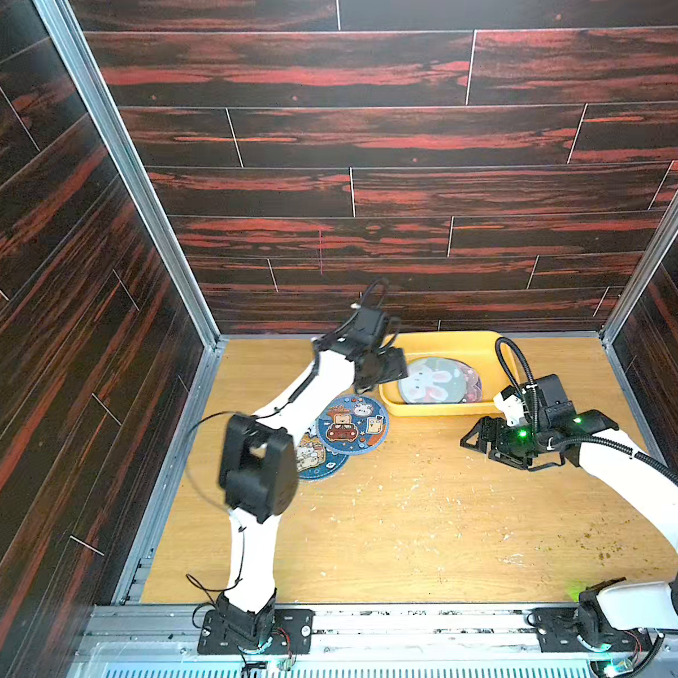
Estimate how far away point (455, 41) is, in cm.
69.9
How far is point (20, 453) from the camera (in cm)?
61.9
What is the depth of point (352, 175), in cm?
87.2
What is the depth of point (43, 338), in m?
0.661
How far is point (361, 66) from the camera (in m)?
0.720
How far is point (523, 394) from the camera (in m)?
0.699
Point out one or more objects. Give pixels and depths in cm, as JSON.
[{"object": "aluminium front rail", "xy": [111, 642], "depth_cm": 74.0}]
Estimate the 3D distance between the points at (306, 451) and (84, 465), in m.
0.425
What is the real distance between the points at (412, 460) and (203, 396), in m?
0.580
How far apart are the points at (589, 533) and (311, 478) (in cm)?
60.4
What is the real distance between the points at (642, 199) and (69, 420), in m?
1.235
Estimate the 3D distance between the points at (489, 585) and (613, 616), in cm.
23.5
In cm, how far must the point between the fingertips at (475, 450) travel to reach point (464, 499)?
13.8
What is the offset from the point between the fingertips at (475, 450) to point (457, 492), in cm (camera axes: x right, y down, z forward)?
-2.3, 11.0, 8.7
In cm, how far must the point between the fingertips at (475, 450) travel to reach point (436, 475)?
14.9
